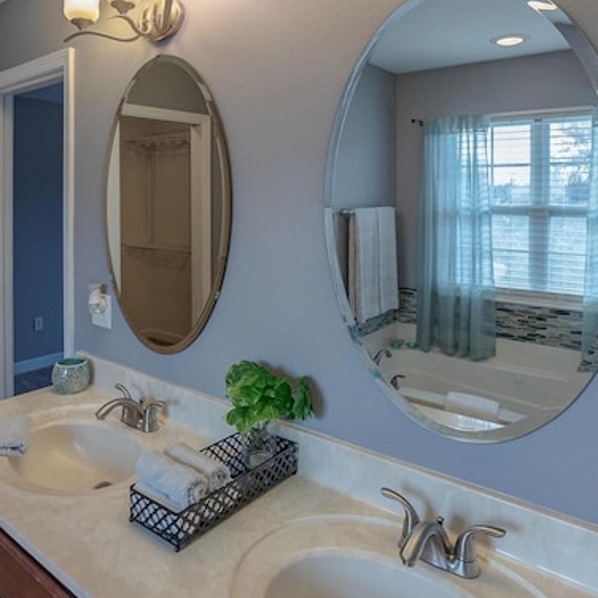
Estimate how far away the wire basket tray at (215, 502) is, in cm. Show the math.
Edge pixels: (136, 524), (297, 443)
True span: about 36.6 cm
Span in the image = sqrt((297 - 136)^2 + (524 - 443)^2) = 180 px
Focal length: about 550 px
Depth = focal length * true span / span in the image = 550 * 36.6 / 180 = 111.8 cm
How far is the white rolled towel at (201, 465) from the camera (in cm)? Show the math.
Edge pixels: (175, 442), (224, 486)
True span: about 13.5 cm
Span in the image = sqrt((224 - 175)^2 + (486 - 442)^2) = 66 px
Depth = focal length * true span / span in the image = 550 * 13.5 / 66 = 112.5 cm
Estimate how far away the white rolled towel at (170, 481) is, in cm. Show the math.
Edge pixels: (136, 462), (202, 497)
True span: about 14.5 cm
Span in the image = sqrt((202 - 136)^2 + (497 - 462)^2) = 75 px
Depth = focal length * true span / span in the image = 550 * 14.5 / 75 = 106.3 cm
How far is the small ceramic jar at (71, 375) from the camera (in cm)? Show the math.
Edge pixels: (51, 375), (91, 375)
True span: about 13.6 cm
Span in the image = 91 - 51 = 40 px
Depth = focal length * true span / span in the image = 550 * 13.6 / 40 = 187.0 cm
